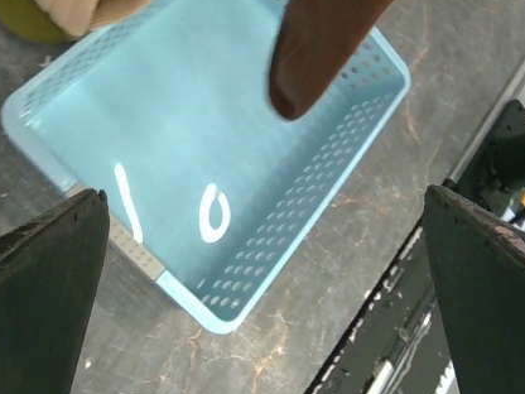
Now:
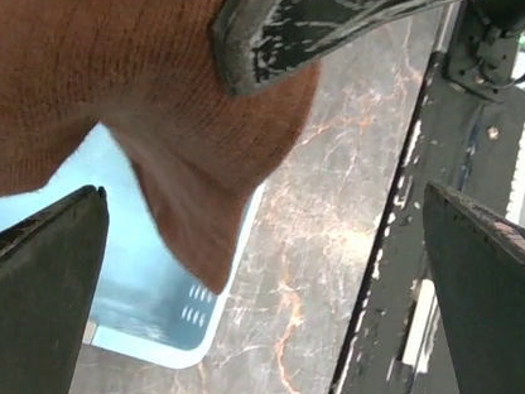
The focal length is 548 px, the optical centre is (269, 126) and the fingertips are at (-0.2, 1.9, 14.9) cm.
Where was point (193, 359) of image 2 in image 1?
[225, 329]
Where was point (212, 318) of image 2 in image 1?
[248, 304]
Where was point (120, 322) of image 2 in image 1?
[176, 272]
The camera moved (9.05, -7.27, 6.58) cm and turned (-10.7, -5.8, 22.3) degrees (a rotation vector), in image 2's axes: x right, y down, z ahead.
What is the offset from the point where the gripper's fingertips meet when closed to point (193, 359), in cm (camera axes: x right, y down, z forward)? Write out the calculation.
Match in image 1: (225, 329)
Lens distortion: small
Corrected for the turn = (225, 329) rotated by (10.7, 5.8, -22.3) degrees = (338, 213)
Shift in y = 213 - 359 = -146 px
Pixels from centre = 213 - 126 = 87 px
Depth = (focal length × move down - pixels from centre × move ahead) / shift = (548 × (-7.27) - 87 × 6.58) / (-146) = (-3983.96 - 572.46) / (-146) = -4556.42 / (-146) = 31.2 cm
Right of the camera = (x - centre x) × depth / focal length = (193 - 269) × 31.2 / 548 = -4.3 cm
Down from the camera = (y - centre y) × depth / focal length = (359 - 126) × 31.2 / 548 = 13.3 cm
From the fingertips = (right, down, depth) - fingertips = (-4.3, 13.3, 31.2) - (-0.2, 1.9, 14.9) = (-4.1, 11.4, 16.3) cm
Would the fingertips close on that exact spot? no
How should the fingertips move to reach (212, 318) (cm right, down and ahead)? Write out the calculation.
Match in image 1: (248, 304)
Lens distortion: small
Corrected for the turn = (248, 304) rotated by (10.7, 5.8, -22.3) degrees = (350, 184)
Shift in x = 350 - 212 = 138 px
Pixels from centre = 350 - 269 = 81 px
Depth = (focal length × move right - pixels from centre × move ahead) / shift = (548 × 9.05 - 81 × 6.58) / 138 = (4959.4 - 532.98) / 138 = 4426.42 / 138 = 32.1 cm
Right of the camera = (x - centre x) × depth / focal length = (212 - 269) × 32.1 / 548 = -3.3 cm
Down from the camera = (y - centre y) × depth / focal length = (318 - 126) × 32.1 / 548 = 11.2 cm
From the fingertips = (right, down, depth) - fingertips = (-3.3, 11.2, 32.1) - (-0.2, 1.9, 14.9) = (-3.1, 9.3, 17.2) cm
Would the fingertips close on that exact spot? no
